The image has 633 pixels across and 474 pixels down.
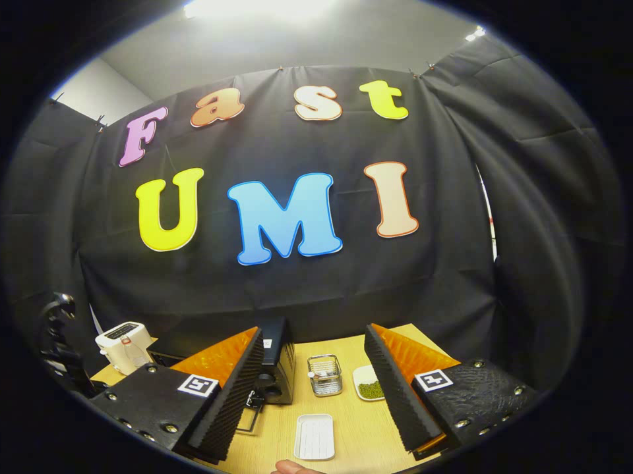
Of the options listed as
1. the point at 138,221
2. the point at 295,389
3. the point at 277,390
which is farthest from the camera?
the point at 138,221

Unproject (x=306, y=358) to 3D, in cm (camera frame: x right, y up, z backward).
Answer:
(-2.8, -43.1, -55.8)

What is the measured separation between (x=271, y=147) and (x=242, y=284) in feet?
1.780

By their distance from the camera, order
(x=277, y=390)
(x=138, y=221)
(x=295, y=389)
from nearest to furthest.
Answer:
(x=277, y=390)
(x=295, y=389)
(x=138, y=221)

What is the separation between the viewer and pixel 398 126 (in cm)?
70.5

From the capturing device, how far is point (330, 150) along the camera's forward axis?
2.246 feet

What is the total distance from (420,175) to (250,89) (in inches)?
31.96

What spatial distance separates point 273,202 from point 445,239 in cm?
64.3

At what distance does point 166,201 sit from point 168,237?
0.154 metres

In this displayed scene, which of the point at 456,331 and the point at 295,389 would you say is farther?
the point at 456,331

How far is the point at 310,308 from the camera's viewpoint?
667mm

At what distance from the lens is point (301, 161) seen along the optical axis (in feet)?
2.215

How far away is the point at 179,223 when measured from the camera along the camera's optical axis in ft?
2.047

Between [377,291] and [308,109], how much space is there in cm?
81.0

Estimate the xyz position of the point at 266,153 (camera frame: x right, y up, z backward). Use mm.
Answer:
(-170, 332, -664)

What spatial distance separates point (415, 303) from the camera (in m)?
0.693

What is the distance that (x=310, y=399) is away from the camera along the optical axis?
0.367m

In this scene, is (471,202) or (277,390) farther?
(471,202)

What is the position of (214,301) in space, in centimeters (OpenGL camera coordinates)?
(-35.1, -25.4, -63.6)

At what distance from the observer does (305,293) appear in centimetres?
66.7

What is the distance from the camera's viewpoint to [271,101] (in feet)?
2.192

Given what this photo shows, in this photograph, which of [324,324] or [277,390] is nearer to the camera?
[277,390]

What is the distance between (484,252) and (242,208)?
964 mm
